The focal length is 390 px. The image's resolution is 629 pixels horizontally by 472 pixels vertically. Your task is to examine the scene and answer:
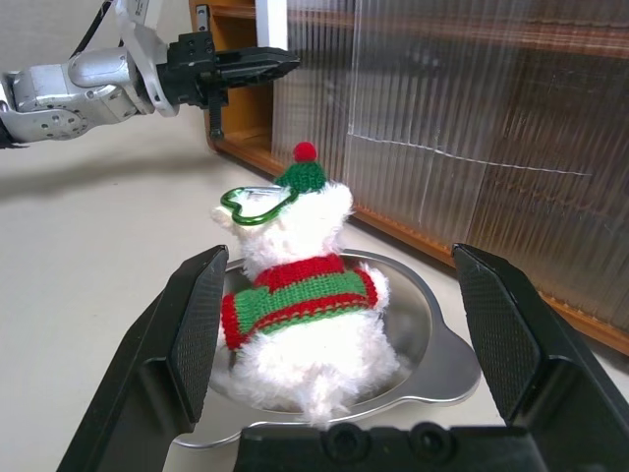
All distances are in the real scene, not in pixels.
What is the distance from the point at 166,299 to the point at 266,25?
12.20 inches

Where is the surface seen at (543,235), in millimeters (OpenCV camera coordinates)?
(145, 0, 240)

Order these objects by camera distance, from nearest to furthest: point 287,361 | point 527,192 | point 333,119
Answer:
point 287,361, point 527,192, point 333,119

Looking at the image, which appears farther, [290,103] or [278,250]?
[290,103]

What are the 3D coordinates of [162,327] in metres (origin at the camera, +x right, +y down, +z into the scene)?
(-0.027, 0.017, 0.072)

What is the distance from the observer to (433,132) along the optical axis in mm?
265

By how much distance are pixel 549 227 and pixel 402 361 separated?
4.95 inches

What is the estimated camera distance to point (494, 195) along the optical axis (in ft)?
0.83

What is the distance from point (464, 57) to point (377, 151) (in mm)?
91

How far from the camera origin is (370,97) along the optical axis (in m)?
0.29

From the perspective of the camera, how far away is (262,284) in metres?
0.20

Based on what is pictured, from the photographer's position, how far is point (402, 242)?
1.103ft

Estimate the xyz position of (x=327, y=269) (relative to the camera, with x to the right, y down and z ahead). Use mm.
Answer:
(9, 17, 192)

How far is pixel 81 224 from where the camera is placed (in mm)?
348

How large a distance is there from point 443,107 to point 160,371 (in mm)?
242

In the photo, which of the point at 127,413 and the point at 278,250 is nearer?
the point at 127,413

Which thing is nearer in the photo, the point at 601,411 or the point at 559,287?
the point at 601,411

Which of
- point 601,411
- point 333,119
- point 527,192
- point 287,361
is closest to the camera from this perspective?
point 601,411

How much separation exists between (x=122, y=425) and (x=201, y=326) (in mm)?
27

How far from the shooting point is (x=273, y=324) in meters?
0.18

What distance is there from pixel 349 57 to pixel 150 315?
266 mm

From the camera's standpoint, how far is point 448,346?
18.8cm

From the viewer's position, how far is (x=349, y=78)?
0.30 metres
